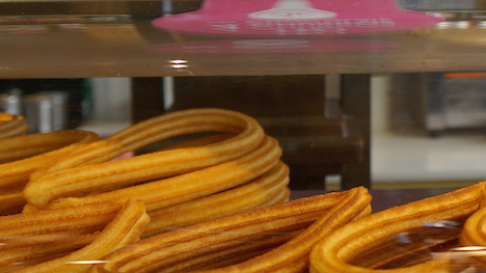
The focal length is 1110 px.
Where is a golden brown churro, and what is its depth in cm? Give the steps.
Location: (165, 166)
Endpoints: (27, 185), (280, 152)
Span in the image = √((280 − 27)² + (185 − 152)²) = 255 px
Actual span ≈ 16.4 cm
Distance = focal length × actual span / span in the image = 1110 × 16.4 / 255 = 71.4 cm
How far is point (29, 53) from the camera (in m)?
0.69
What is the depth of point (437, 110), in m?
0.72
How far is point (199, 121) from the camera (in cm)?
73.8
